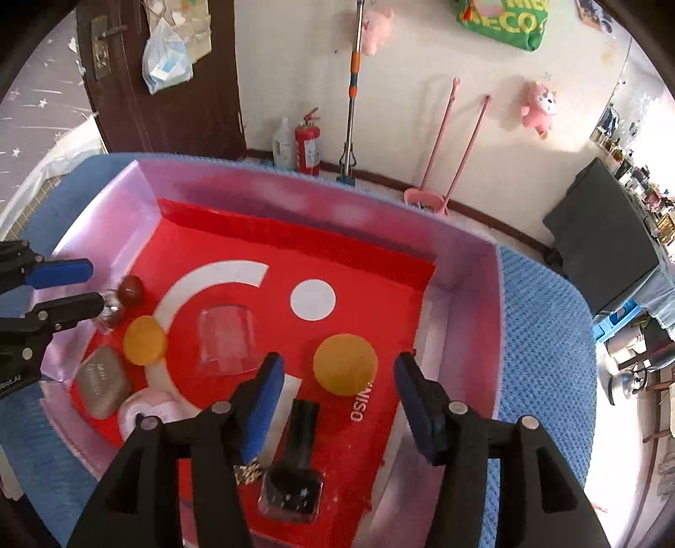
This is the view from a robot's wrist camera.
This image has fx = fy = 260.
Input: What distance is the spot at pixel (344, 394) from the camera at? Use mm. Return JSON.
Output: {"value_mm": 143}
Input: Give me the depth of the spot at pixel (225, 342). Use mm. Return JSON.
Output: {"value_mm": 137}
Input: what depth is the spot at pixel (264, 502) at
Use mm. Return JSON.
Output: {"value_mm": 104}
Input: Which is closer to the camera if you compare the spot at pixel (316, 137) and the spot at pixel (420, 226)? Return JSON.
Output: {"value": "spot at pixel (420, 226)"}
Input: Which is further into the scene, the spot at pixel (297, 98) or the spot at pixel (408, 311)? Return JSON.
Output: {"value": "spot at pixel (297, 98)"}
